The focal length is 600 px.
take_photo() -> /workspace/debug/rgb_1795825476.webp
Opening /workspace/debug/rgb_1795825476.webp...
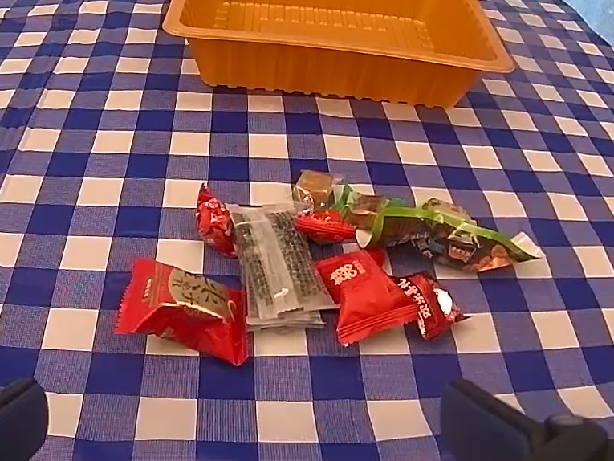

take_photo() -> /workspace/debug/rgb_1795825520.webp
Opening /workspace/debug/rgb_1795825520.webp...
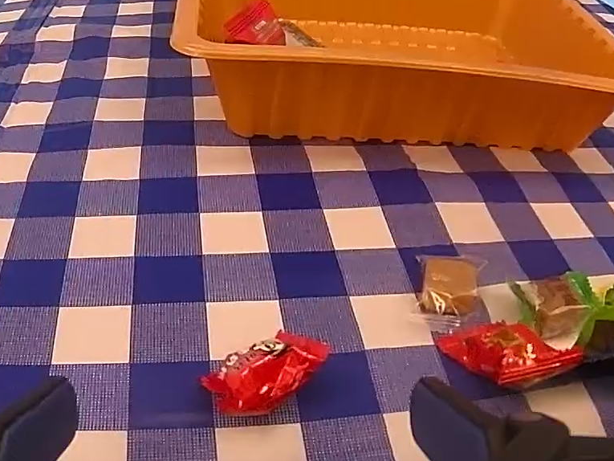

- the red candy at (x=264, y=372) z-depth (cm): 18.5
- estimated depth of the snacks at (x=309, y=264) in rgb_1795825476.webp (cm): 33.2
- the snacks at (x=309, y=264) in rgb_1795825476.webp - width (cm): 4.0
